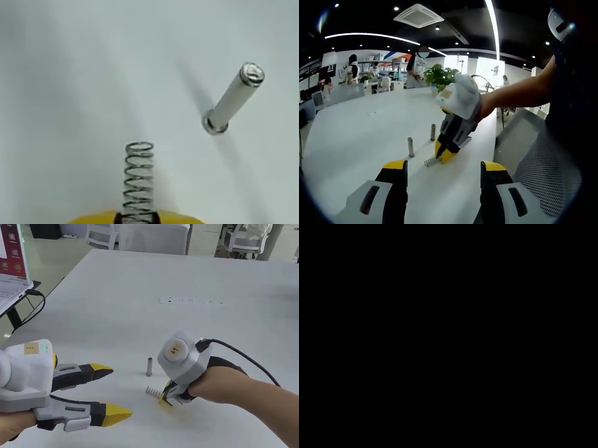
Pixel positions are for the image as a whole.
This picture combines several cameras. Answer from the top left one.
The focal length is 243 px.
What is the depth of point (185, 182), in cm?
13.0
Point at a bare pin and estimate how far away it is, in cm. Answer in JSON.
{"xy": [233, 98], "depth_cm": 10.9}
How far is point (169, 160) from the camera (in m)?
0.136
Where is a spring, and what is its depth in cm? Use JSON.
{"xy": [137, 171], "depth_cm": 13.3}
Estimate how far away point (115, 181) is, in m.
0.131
